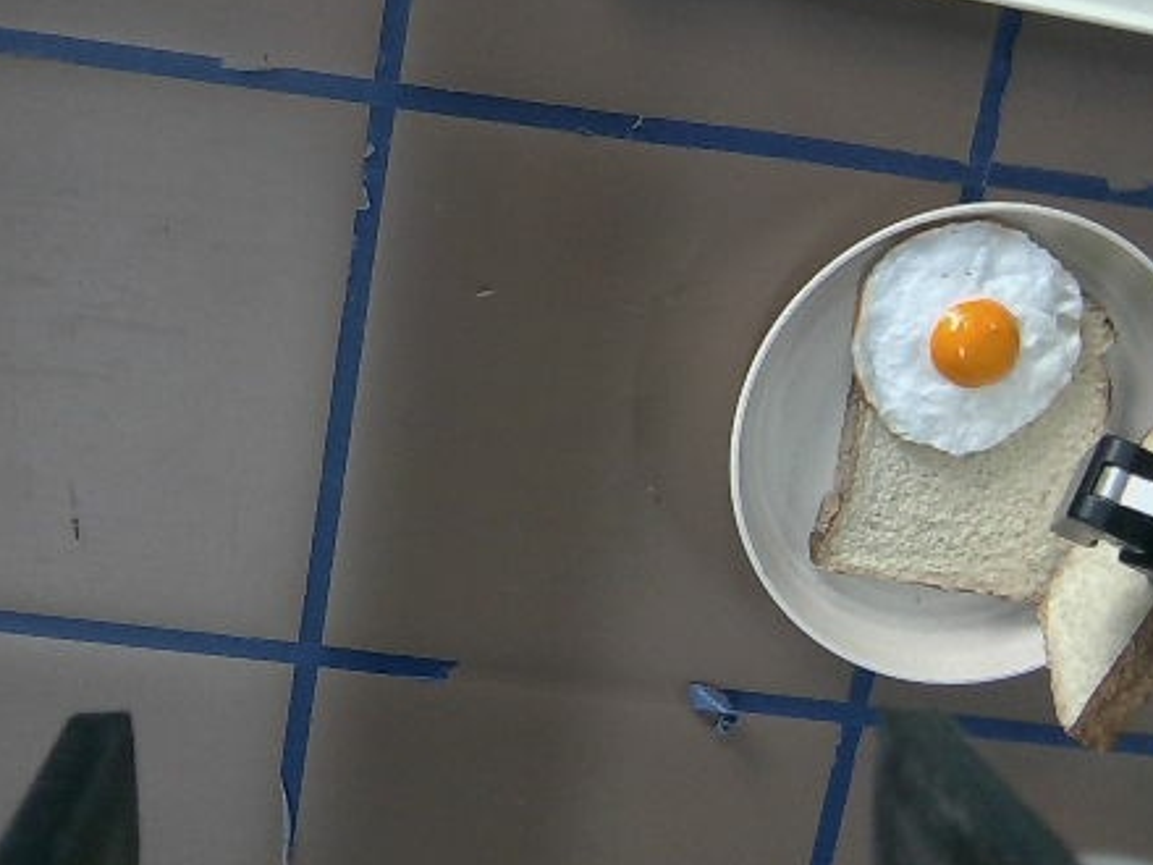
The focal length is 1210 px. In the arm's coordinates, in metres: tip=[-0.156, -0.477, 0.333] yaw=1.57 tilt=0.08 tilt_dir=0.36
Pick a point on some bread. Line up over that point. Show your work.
Bread: at (1117, 630)
Going straight down, the gripper lands at: (407, 299)
Error right in the picture ≈ 0.229 m
Error up in the picture ≈ -0.094 m
Picture right, in the arm's axes = (cos(yaw), sin(yaw)) = (cos(1.57), sin(1.57)) = (0.001, 1.000)
Picture up, in the arm's axes = (-sin(yaw), cos(yaw)) = (-1.000, 0.001)
Move = error right · picture right + error up · picture up = 0.229 · (0.001, 1.000) + (-0.094) · (-1.000, 0.001) = (0.094, 0.229) m
Target = tip + move = (-0.156, -0.477) + (0.094, 0.229) = (-0.062, -0.248) m
Length of the move = √(0.094² + 0.229²) = 0.248 m
Lined up before moving (within 0.02 m)? 0.248 ≥ 0.02, so no
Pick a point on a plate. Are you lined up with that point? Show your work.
Plate: at (897, 630)
Going straight down, the gripper lands at: (407, 299)
Error right in the picture ≈ 0.204 m
Error up in the picture ≈ -0.143 m
Picture right, in the arm's axes = (cos(yaw), sin(yaw)) = (cos(1.57), sin(1.57)) = (0.001, 1.000)
Picture up, in the arm's axes = (-sin(yaw), cos(yaw)) = (-1.000, 0.001)
Move = error right · picture right + error up · picture up = 0.204 · (0.001, 1.000) + (-0.143) · (-1.000, 0.001) = (0.143, 0.204) m
Target = tip + move = (-0.156, -0.477) + (0.143, 0.204) = (-0.013, -0.273) m
Length of the move = √(0.143² + 0.204²) = 0.249 m
Lined up (within 0.02 m)? 0.249 ≥ 0.02, so no
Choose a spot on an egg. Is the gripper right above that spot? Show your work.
Egg: at (965, 334)
Going straight down, the gripper lands at: (407, 299)
Error right in the picture ≈ 0.213 m
Error up in the picture ≈ -0.011 m
Picture right, in the arm's axes = (cos(yaw), sin(yaw)) = (cos(1.57), sin(1.57)) = (0.001, 1.000)
Picture up, in the arm's axes = (-sin(yaw), cos(yaw)) = (-1.000, 0.001)
Move = error right · picture right + error up · picture up = 0.213 · (0.001, 1.000) + (-0.011) · (-1.000, 0.001) = (0.011, 0.213) m
Target = tip + move = (-0.156, -0.477) + (0.011, 0.213) = (-0.145, -0.264) m
Length of the move = √(0.011² + 0.213²) = 0.213 m
Lined up (within 0.02 m)? 0.213 ≥ 0.02, so no
